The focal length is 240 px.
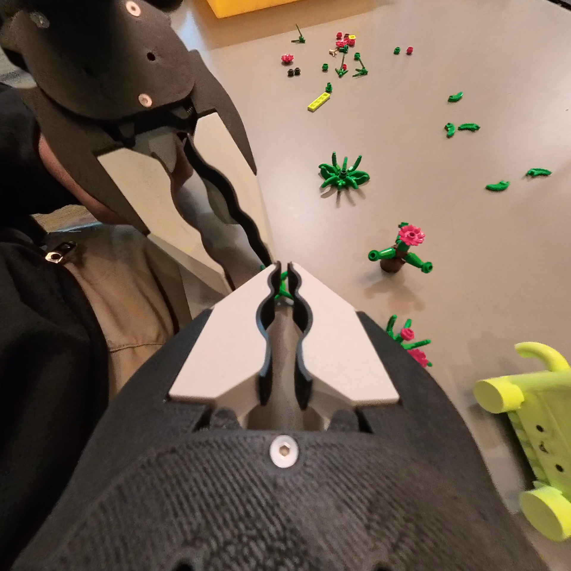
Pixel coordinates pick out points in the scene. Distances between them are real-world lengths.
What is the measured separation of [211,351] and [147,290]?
186 mm

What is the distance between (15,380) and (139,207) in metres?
0.107

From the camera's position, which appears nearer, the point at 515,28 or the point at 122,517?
the point at 122,517

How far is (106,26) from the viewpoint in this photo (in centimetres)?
11.2

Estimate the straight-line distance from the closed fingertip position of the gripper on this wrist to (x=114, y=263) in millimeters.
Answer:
190

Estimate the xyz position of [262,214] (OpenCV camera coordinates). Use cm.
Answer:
(-1.5, -4.6, 15.6)

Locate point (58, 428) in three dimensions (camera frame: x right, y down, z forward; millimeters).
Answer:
(-121, 76, 128)

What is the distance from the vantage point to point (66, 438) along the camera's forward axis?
5.13 inches

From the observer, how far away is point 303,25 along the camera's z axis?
1.116 feet

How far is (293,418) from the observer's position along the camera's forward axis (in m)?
0.142

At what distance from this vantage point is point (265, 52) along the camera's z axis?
1.031ft

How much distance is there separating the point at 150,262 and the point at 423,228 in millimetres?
252

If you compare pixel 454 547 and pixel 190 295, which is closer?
pixel 454 547

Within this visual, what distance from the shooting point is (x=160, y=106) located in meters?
0.124

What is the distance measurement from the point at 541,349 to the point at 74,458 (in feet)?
0.853

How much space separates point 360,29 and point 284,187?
30.1 cm

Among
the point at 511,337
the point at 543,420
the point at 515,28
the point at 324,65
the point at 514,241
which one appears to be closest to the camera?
the point at 543,420

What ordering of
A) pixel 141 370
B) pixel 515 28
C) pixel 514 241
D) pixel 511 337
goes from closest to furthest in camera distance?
pixel 141 370 → pixel 511 337 → pixel 514 241 → pixel 515 28

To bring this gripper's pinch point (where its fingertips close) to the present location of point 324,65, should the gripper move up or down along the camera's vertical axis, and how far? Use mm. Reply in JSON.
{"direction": "up", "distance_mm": 248}

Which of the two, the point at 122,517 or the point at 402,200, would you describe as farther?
the point at 402,200

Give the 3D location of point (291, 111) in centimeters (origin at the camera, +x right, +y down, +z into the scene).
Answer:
(0.7, -19.0, 26.2)

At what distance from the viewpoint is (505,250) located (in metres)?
0.181

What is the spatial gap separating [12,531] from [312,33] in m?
0.533

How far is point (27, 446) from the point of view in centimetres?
11.7

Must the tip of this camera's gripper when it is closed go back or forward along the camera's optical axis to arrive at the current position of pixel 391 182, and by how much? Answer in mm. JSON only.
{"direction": "forward", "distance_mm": 62}

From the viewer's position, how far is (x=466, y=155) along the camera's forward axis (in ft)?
0.733

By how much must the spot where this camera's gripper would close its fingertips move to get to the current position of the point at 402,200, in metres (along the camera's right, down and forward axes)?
(0.100, -0.058, 0.052)
